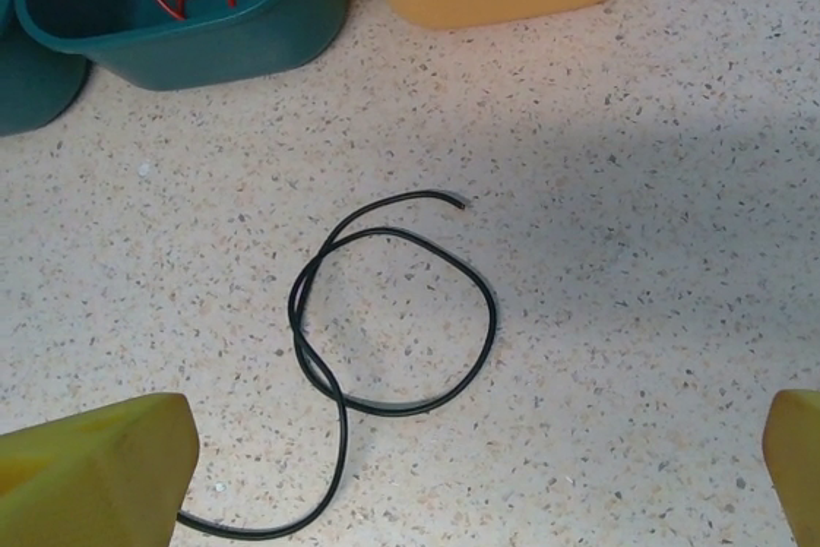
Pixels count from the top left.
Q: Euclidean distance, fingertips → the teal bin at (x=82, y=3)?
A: 34.7 cm
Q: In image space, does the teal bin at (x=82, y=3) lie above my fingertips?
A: yes
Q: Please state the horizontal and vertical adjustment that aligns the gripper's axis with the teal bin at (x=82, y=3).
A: 22.0 cm to the left and 3.6 cm up
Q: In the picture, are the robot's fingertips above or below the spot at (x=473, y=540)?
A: above
